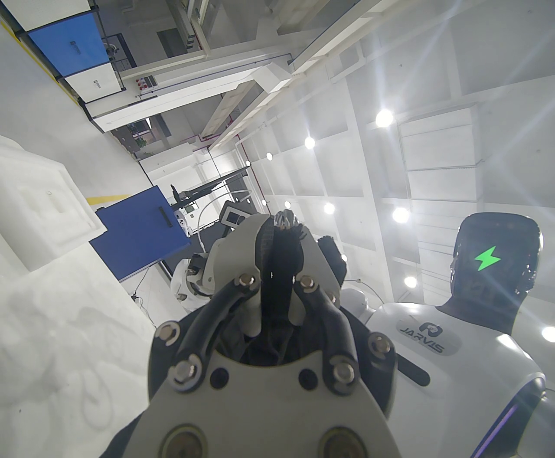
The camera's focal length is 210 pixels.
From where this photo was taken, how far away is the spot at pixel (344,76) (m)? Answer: Depth: 3.317 metres.
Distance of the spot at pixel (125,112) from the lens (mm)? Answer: Roughly 4035 millimetres from the viewpoint.
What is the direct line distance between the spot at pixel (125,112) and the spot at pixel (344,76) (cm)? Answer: 420.4 centimetres or so.
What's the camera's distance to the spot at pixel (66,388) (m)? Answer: Roughly 0.233 metres.
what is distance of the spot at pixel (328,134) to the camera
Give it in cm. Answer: That's 411.0 centimetres.
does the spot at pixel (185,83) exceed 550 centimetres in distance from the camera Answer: no
